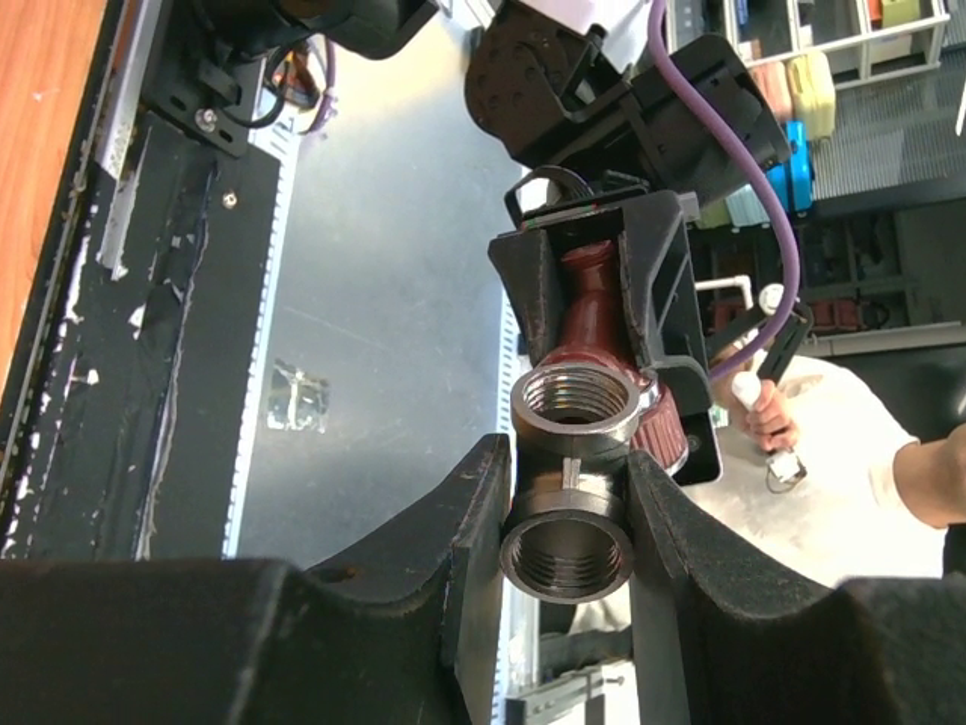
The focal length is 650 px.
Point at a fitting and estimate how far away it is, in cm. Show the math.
Location: (574, 399)
Endpoints: (564, 603), (578, 362)
Size in the image = √((578 - 564)² + (603 - 362)²) = 241 px
Real size ≈ 4.6 cm
Distance from the camera = focal length · real size / size in the image = 650 · 4.6 / 241 = 12.4 cm
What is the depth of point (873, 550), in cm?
95.8
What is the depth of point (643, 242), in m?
0.217
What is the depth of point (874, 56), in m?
4.084
